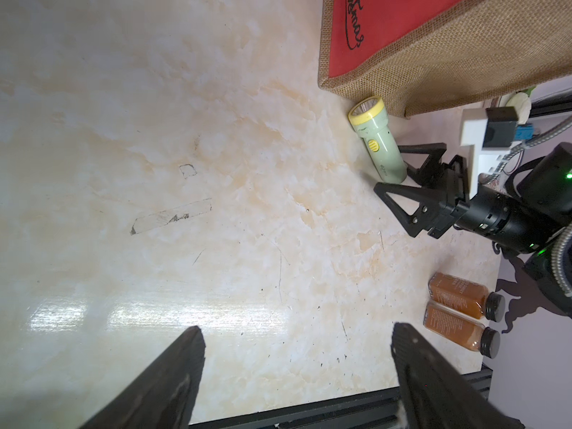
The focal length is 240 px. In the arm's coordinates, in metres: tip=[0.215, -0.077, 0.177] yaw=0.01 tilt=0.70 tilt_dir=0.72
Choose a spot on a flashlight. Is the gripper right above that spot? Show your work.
Flashlight: pixel (379, 147)
Spot straight below the gripper: (204, 255)
Error right in the image ≈ 0.218 m
Error up in the image ≈ 0.116 m
Image right, in the arm's axes = (cos(yaw), sin(yaw)) = (cos(0.01), sin(0.01)) = (1.000, 0.010)
Image up, in the arm's axes = (-sin(yaw), cos(yaw)) = (-0.010, 1.000)
Move = error right × image right + error up × image up = 0.218 × (1.000, 0.010) + 0.116 × (-0.010, 1.000) = (0.217, 0.118) m
Goal = tip + move = (0.215, -0.077) + (0.217, 0.118) = (0.432, 0.041) m
Distance to move = √(0.217² + 0.118²) = 0.247 m
Lined up (within 0.02 m)? 0.247 ≥ 0.02, so no
